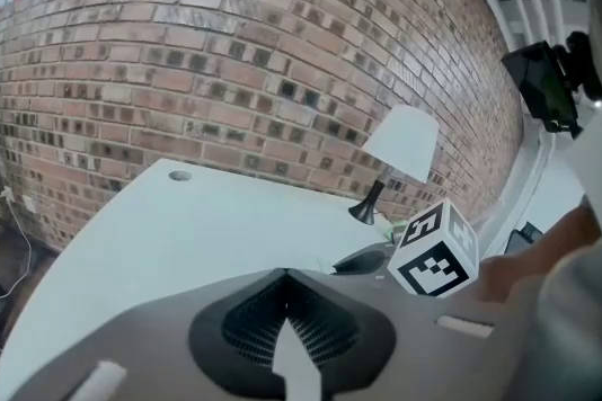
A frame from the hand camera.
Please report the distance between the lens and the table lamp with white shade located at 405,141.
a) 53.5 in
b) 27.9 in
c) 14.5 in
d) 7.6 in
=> c) 14.5 in
